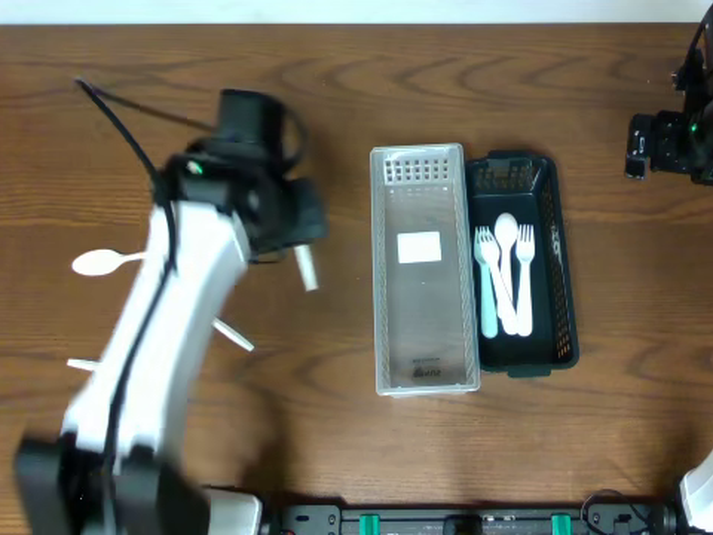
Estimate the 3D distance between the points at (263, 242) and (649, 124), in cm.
43.2
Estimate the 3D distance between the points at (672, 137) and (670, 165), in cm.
3.1
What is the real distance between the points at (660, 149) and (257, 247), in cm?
43.2
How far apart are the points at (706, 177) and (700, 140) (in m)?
0.06
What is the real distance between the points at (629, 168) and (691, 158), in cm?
6.5
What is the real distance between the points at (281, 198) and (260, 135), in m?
0.07
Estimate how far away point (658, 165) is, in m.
0.70
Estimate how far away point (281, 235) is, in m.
0.68
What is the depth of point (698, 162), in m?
0.69
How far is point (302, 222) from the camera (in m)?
0.71
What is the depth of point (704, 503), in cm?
64.5
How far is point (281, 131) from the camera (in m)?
0.63
